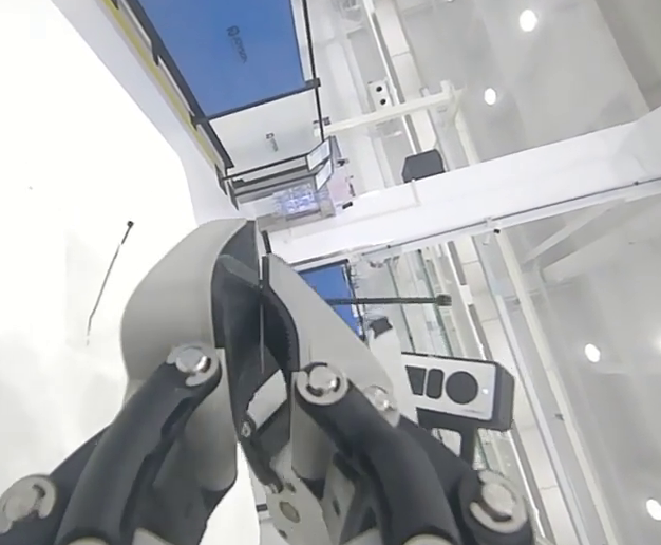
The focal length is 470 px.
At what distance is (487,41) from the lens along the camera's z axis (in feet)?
14.368

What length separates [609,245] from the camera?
3961 mm

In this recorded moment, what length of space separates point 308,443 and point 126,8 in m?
2.287

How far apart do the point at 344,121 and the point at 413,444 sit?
4.505 metres

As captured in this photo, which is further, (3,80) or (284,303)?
(3,80)

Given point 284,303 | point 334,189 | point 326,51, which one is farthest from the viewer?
point 326,51

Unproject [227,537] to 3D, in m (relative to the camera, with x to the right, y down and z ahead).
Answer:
(-0.115, 0.276, 0.511)

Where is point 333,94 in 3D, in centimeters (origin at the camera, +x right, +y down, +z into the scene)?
(-1.0, -172.7, 444.6)

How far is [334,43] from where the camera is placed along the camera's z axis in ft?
14.665

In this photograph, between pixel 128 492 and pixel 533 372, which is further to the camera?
pixel 533 372

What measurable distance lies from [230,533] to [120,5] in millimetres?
2102

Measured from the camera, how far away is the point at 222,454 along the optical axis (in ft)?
0.317

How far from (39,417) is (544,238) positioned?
15.229 ft

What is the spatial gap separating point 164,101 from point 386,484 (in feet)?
8.260

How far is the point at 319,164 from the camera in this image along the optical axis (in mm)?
3229

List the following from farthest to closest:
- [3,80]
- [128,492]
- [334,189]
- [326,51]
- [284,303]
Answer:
1. [326,51]
2. [334,189]
3. [3,80]
4. [284,303]
5. [128,492]

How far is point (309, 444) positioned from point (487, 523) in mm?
31

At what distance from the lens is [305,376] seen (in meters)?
0.091

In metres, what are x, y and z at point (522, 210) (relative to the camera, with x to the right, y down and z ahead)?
(1.172, -0.421, 3.255)

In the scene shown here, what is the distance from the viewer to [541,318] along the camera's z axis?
480.8cm

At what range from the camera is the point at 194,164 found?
2.532 metres

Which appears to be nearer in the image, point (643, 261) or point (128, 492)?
point (128, 492)

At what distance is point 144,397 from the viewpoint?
8.4 centimetres
